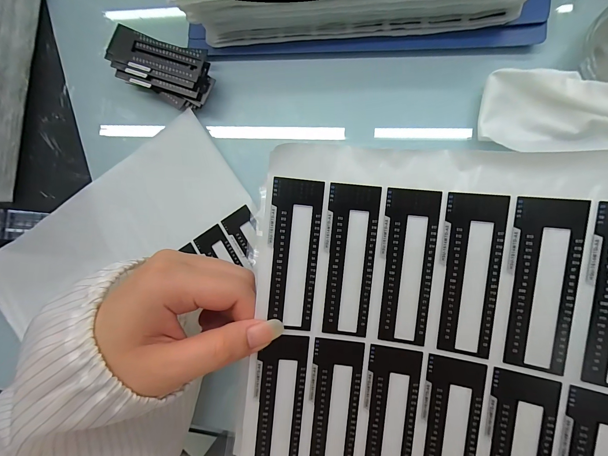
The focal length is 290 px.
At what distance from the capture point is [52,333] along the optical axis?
14.6cm

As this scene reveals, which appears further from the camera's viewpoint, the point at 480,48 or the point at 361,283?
the point at 480,48

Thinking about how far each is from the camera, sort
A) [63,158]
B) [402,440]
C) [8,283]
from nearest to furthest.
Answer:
[402,440] → [8,283] → [63,158]

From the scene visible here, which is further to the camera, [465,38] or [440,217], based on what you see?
[465,38]

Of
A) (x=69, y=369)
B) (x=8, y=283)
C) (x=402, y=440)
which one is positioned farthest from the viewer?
(x=8, y=283)

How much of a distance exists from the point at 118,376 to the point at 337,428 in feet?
0.404

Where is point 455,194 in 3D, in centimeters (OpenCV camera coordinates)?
(8.2, -1.8, 15.8)

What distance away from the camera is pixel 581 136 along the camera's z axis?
0.226 m

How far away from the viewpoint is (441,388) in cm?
16.3

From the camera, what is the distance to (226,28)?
0.864 feet

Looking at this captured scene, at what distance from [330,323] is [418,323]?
0.164 ft

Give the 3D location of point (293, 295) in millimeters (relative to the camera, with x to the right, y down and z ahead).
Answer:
(-6, 40, 169)

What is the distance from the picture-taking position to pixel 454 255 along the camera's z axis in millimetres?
159

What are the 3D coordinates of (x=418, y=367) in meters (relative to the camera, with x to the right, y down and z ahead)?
(0.065, 0.079, 0.166)

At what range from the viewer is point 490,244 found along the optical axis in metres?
0.154

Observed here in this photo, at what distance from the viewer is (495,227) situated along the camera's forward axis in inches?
6.03

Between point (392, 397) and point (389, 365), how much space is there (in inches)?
0.71

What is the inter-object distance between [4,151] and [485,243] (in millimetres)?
427

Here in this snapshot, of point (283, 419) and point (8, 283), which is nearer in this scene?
point (283, 419)

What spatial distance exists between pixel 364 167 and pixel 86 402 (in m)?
0.181

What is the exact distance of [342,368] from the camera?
171 millimetres

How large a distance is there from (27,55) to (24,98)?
44mm

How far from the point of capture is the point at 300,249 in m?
0.168
